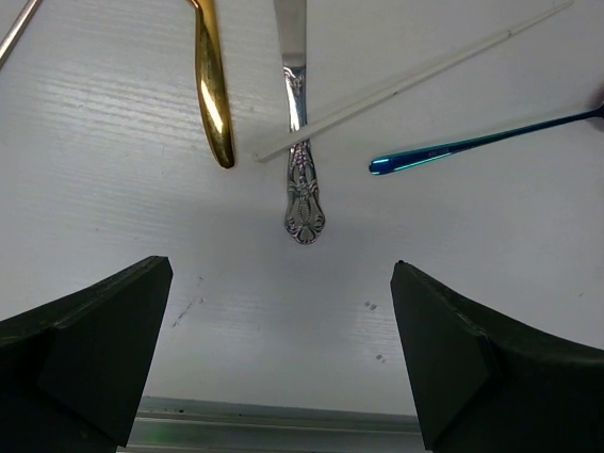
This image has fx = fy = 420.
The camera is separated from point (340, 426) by 0.31 m.
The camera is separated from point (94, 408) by 0.09 m.
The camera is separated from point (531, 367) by 0.06 m.
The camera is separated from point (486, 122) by 0.28 m.
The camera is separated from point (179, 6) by 0.24 m.
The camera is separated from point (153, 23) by 0.24 m.
